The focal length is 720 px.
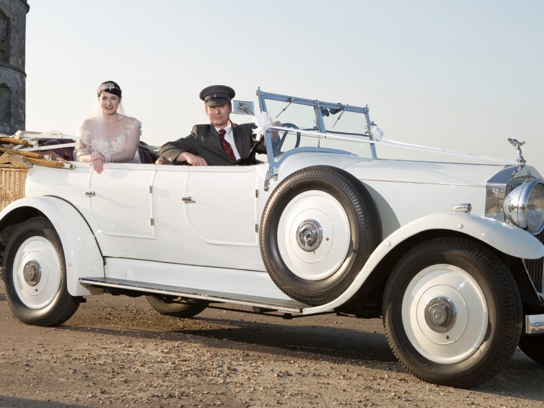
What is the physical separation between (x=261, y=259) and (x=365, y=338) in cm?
155

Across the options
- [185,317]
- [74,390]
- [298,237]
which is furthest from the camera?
[185,317]

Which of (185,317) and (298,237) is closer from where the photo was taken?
(298,237)

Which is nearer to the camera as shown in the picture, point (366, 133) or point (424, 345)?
point (424, 345)

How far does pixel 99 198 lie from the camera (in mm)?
5987

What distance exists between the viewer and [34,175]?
6.51 m

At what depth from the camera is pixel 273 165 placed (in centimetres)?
505

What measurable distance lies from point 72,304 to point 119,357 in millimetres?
1417

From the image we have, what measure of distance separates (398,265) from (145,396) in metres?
1.57

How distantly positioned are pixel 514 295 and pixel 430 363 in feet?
2.03

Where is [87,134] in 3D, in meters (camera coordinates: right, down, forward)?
(-1.64, -0.62, 6.49)

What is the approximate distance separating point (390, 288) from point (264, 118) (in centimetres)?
175

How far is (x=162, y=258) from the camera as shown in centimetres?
563

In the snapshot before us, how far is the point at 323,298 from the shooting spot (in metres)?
4.43

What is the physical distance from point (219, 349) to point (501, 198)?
225cm

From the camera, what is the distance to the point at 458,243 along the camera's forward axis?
154 inches

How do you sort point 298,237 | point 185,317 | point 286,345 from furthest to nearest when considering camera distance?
1. point 185,317
2. point 286,345
3. point 298,237

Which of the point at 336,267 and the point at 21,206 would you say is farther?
the point at 21,206

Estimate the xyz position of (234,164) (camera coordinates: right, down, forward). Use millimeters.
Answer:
(-295, -308, 5684)

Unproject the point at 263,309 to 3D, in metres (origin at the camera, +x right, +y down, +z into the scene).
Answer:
(-0.05, 0.70, 4.77)

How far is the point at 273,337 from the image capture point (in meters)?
5.94

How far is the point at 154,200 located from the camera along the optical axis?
18.4ft

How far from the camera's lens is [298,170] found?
4669 mm
